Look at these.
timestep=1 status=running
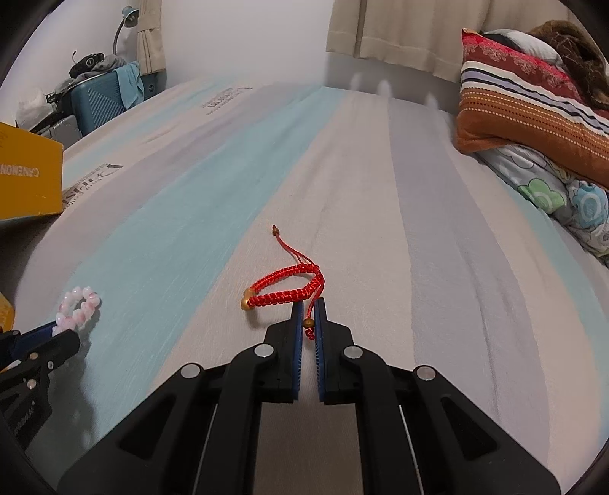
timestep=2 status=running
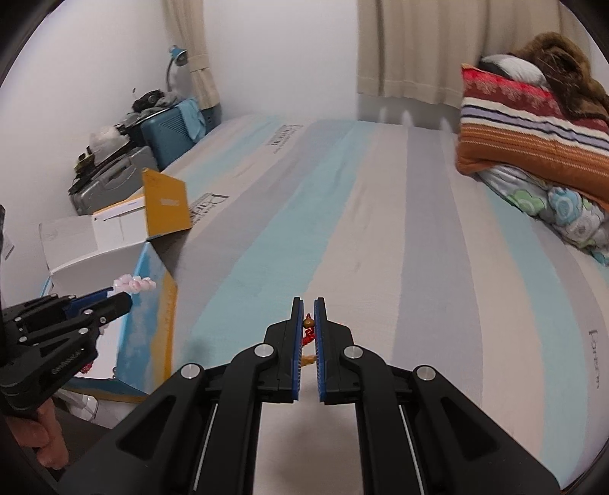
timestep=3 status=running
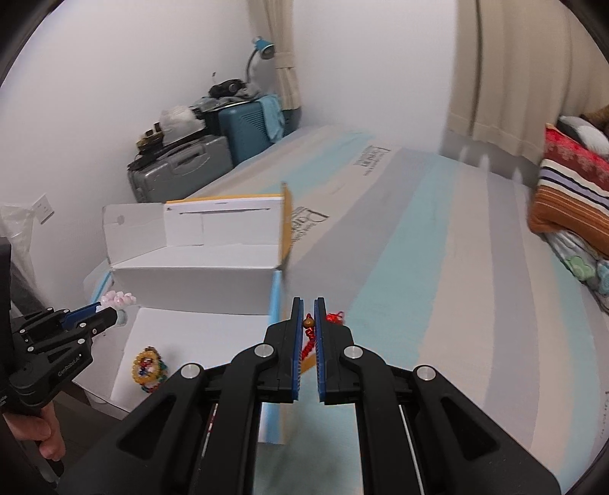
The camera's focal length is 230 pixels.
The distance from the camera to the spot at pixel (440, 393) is forty-nine millimetres.
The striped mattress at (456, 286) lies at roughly four hundred thirty-eight millimetres from the camera.
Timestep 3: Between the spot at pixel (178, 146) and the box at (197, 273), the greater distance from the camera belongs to the spot at pixel (178, 146).
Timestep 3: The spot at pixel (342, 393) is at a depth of sixty-one millimetres.
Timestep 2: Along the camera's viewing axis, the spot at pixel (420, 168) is six hundred eighty-three millimetres out.
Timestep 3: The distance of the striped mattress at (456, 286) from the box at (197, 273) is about five hundred seven millimetres.
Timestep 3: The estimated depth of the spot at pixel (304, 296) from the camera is four hundred thirty-four millimetres.
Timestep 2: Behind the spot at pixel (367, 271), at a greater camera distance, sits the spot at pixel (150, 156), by four hundred fifty-eight millimetres.
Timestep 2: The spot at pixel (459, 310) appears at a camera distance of three hundred nineteen millimetres.
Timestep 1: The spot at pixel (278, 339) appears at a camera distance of eighty-three millimetres.
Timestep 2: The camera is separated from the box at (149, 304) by two hundred seventy-seven millimetres.
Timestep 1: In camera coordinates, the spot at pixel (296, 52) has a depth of six hundred eighty-three millimetres.
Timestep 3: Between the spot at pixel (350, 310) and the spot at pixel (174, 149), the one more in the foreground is the spot at pixel (350, 310).
